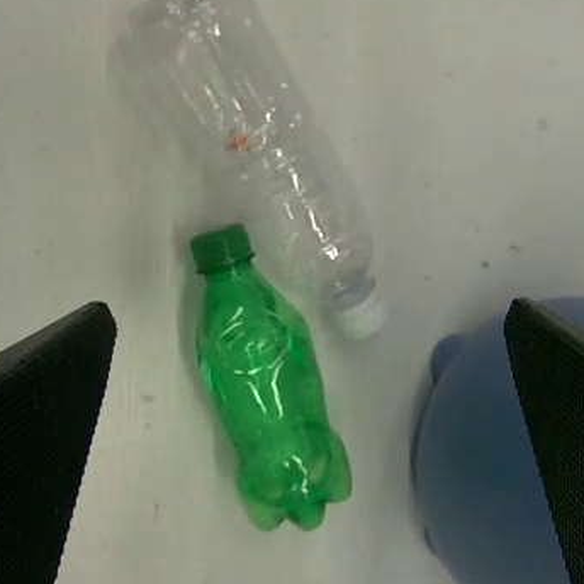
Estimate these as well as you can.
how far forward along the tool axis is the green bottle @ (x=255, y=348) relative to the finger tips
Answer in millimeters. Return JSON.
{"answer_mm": 81}
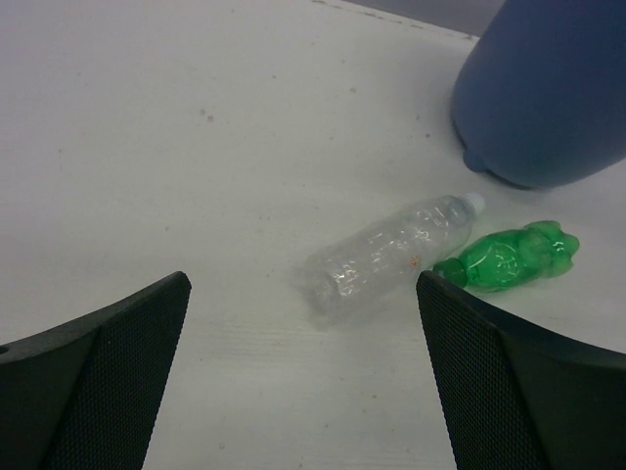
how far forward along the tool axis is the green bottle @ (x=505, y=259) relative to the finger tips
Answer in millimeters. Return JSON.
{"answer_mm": 149}
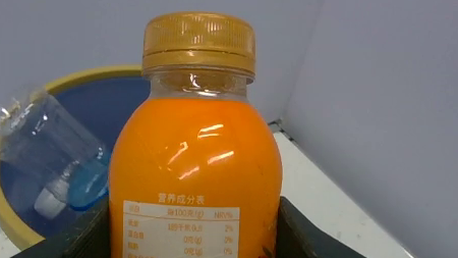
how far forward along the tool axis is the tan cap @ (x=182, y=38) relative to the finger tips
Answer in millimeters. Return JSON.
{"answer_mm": 32}
